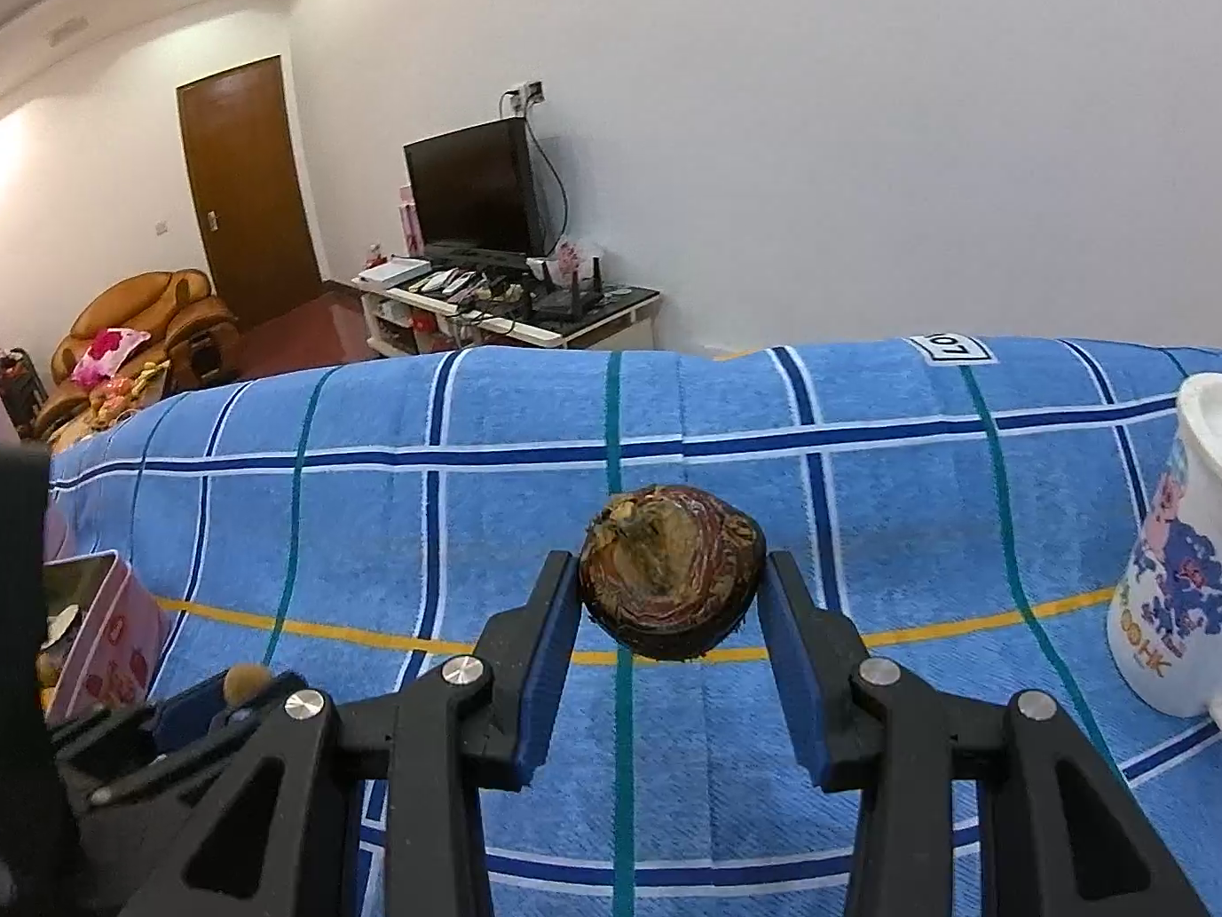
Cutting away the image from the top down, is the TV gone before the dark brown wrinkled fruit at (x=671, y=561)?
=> yes
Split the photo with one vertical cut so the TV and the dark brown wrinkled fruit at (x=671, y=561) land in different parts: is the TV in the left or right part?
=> left
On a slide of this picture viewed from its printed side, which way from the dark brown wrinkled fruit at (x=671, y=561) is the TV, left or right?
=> left
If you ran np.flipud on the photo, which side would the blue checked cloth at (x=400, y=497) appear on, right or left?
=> left
